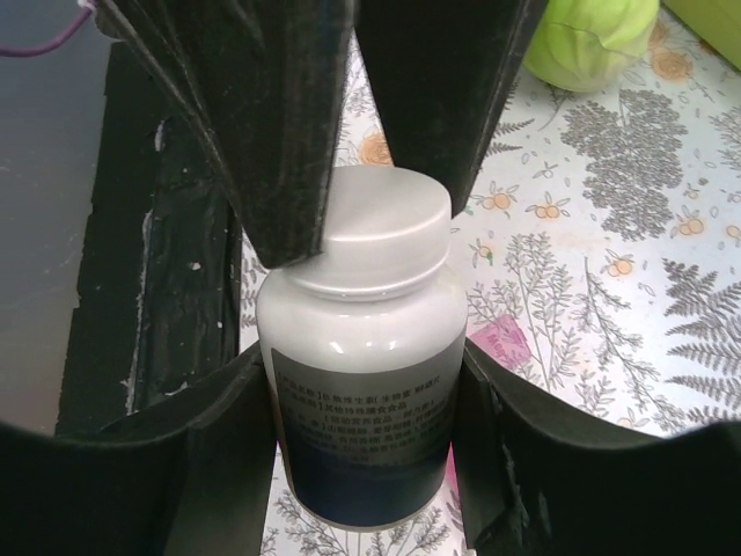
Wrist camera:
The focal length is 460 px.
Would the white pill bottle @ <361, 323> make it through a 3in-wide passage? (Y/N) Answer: Y
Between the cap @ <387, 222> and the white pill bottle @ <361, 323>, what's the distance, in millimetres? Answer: I get 20mm.
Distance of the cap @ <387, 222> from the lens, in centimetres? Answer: 8.5cm from the camera.
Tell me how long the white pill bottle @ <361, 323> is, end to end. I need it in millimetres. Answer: About 93mm, I think.
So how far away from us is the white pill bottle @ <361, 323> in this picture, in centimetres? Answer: It's about 8.9cm away.
